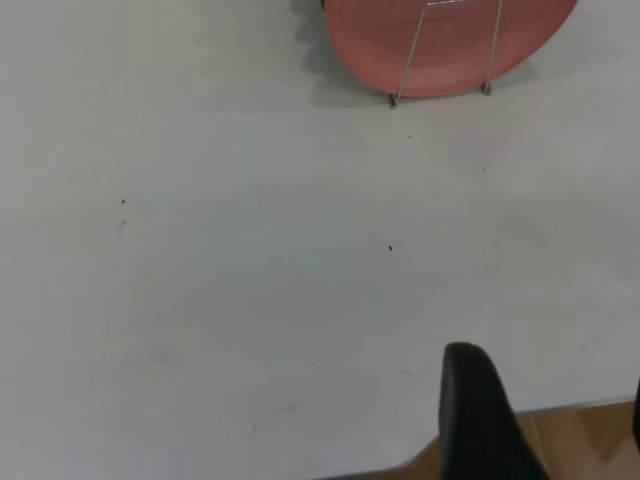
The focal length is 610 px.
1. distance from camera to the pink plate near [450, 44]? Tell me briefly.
The camera sees the pink plate near [450, 44] at a depth of 0.470m.
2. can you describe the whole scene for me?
it's a view over a pale, mostly bare table with a few small dark specks and scuffs. a reddish dish with thin metal wires in front of it is partly cut off at the top, and a dark gripper finger pokes in from the bottom right. past the table's edge there's a brown, wood-like surface.
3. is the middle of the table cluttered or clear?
it's clear apart from a few small specks and marks.
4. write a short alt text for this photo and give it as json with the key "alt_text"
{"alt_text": "a reddish-pink dish in a wire holder at the top of a pale, lightly marked tabletop, with a dark gripper finger at the bottom"}
